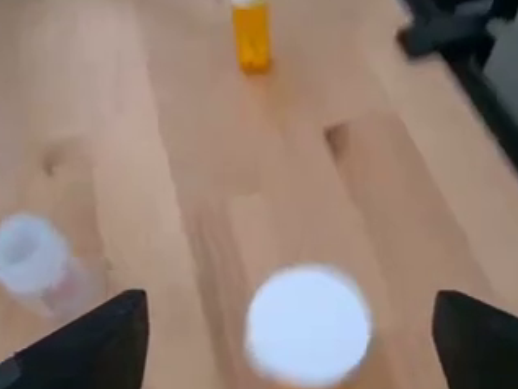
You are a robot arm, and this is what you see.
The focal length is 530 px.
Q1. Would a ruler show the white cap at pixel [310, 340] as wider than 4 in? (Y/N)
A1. N.

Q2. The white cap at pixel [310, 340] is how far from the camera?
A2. It's about 18.3 cm away.

